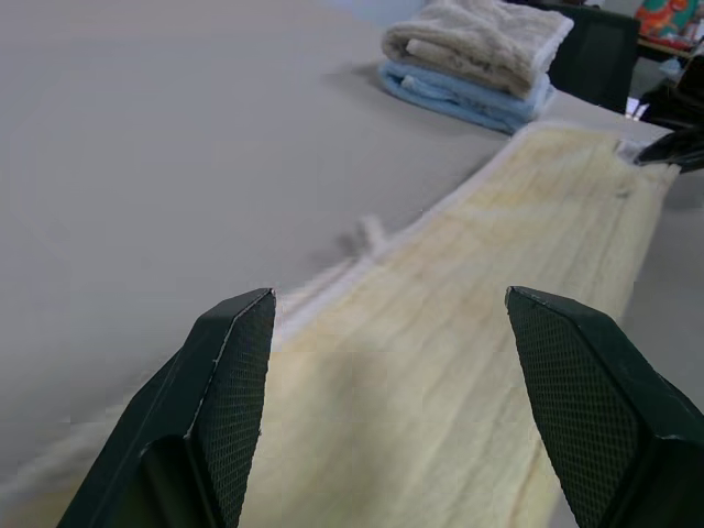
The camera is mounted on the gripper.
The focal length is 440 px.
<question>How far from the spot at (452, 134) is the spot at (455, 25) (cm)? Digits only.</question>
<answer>11.3</answer>
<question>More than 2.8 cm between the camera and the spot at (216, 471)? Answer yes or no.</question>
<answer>Yes.</answer>
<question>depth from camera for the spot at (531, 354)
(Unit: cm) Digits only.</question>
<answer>9.3</answer>
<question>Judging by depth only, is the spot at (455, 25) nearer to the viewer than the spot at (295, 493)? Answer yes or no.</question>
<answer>No.</answer>
